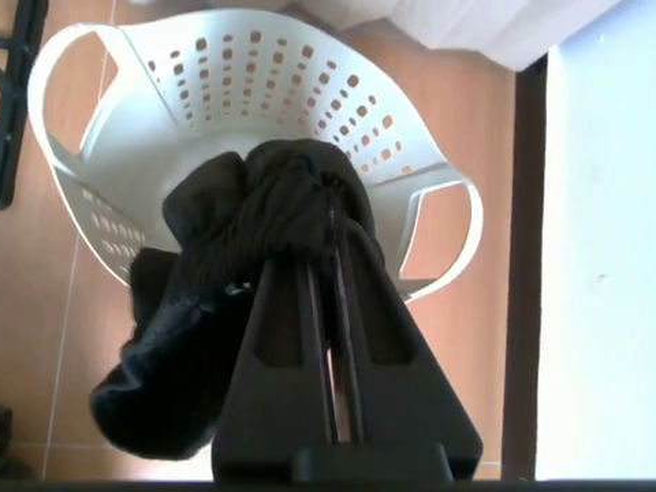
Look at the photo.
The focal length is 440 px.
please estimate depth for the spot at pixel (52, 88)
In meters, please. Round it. roughly 0.75 m
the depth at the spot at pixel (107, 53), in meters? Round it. roughly 0.79 m
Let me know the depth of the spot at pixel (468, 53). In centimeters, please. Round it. roughly 98 cm
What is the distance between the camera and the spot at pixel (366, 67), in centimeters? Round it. roughly 56 cm
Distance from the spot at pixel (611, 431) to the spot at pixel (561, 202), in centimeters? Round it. roughly 38 cm
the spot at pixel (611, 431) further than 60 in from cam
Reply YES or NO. NO
